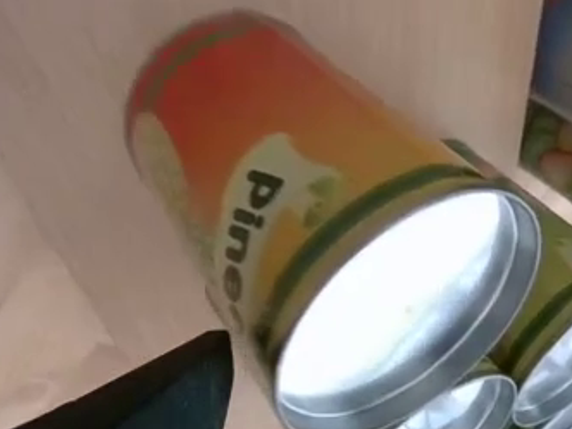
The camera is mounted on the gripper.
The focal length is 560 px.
### What distance is point (107,57) from the camera at in centimeters?
approx. 16 centimetres

### Work out how far point (405,355) is from the camera's viewpoint. (Unit: centimeters)
approx. 13 centimetres

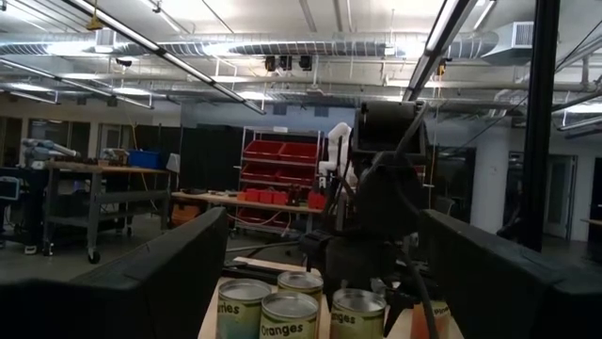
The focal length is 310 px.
### What distance is point (149,250) from the camera at in centimeters?
approx. 7 centimetres

### Work out how far point (123,99) is from the camera's viewpoint. (Unit: centimeters)
approx. 526 centimetres

